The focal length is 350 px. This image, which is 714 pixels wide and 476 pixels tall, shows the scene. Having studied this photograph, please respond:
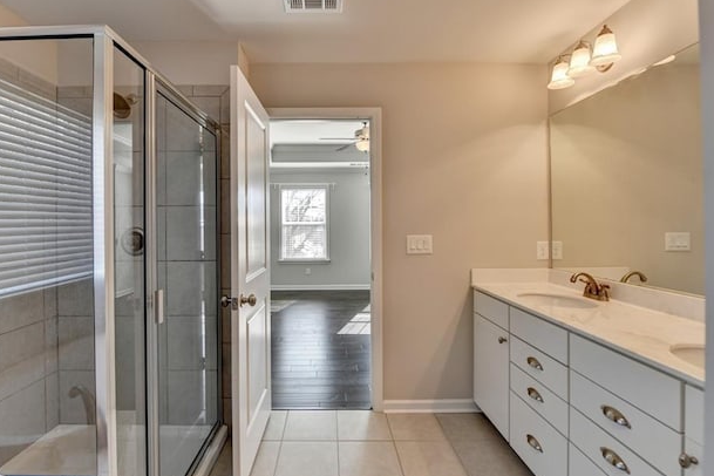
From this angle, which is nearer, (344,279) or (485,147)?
(485,147)

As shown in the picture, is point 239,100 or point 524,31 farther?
point 524,31

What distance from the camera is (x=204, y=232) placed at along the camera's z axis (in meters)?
2.07

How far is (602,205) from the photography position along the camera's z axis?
210 centimetres

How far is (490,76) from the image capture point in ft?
8.27

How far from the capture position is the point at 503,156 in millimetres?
2526

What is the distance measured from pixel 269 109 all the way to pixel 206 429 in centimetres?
205

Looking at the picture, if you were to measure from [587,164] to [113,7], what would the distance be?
2.84 m

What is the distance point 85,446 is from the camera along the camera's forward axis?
144 centimetres

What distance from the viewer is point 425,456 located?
79.3 inches

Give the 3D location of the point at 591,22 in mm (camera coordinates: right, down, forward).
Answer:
(1347, -1238, 2062)

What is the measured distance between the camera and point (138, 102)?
4.62ft

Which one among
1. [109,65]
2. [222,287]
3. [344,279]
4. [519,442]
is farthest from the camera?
[344,279]

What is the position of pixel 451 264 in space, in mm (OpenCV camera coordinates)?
(673, 188, 2534)

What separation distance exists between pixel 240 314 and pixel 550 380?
146 centimetres

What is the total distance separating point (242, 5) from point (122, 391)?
73.9 inches

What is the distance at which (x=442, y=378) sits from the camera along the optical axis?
254 centimetres

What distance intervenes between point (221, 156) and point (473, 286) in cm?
191

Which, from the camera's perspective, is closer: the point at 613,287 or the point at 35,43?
the point at 35,43

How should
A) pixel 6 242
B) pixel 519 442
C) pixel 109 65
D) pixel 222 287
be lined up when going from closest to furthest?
pixel 109 65 < pixel 6 242 < pixel 519 442 < pixel 222 287

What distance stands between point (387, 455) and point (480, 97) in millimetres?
2390

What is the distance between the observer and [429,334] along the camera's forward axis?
2534 millimetres

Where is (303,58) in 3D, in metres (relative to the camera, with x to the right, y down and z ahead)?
(-0.37, -1.22, 2.39)
